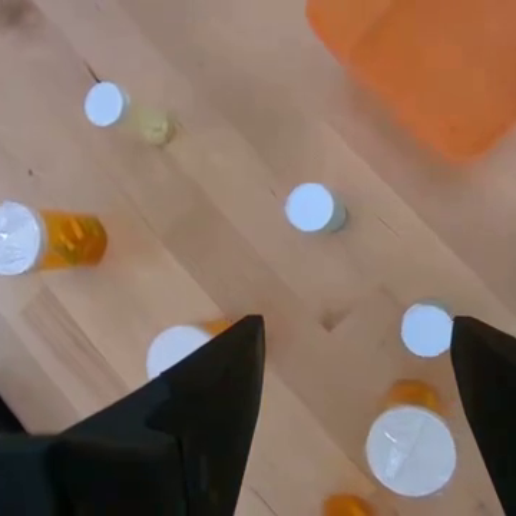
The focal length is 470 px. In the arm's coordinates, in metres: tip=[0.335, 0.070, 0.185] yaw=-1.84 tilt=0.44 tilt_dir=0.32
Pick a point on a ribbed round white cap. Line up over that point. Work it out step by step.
Ribbed round white cap: at (412, 453)
Spot straight below the gripper: (418, 288)
Gap right in the image ≈ 0.001 m
Gap up in the image ≈ -0.081 m
Image right, in the arm's axes = (cos(yaw), sin(yaw)) = (cos(-1.84), sin(-1.84)) = (-0.266, -0.964)
Image up, in the arm's axes = (-sin(yaw), cos(yaw)) = (0.964, -0.266)
Move = gap right · image right + gap up · image up = 0.001 · (-0.266, -0.964) + (-0.081) · (0.964, -0.266) = (-0.078, 0.021) m
Target = tip + move = (0.335, 0.070) + (-0.078, 0.021) = (0.257, 0.091) m
Length of the move = √((-0.078)² + 0.021²) = 0.081 m
Lined up before moving (within 0.02 m)? 0.081 ≥ 0.02, so no
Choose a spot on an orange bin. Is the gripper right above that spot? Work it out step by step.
Orange bin: at (462, 59)
Spot straight below the gripper: (418, 288)
Gap right in the image ≈ 0.027 m
Gap up in the image ≈ 0.145 m
Image right, in the arm's axes = (cos(yaw), sin(yaw)) = (cos(-1.84), sin(-1.84)) = (-0.266, -0.964)
Image up, in the arm's axes = (-sin(yaw), cos(yaw)) = (0.964, -0.266)
Move = gap right · image right + gap up · image up = 0.027 · (-0.266, -0.964) + 0.145 · (0.964, -0.266) = (0.133, -0.065) m
Target = tip + move = (0.335, 0.070) + (0.133, -0.065) = (0.468, 0.005) m
Length of the move = √(0.133² + (-0.065)²) = 0.148 m
Lined up (within 0.02 m)? 0.148 ≥ 0.02, so no
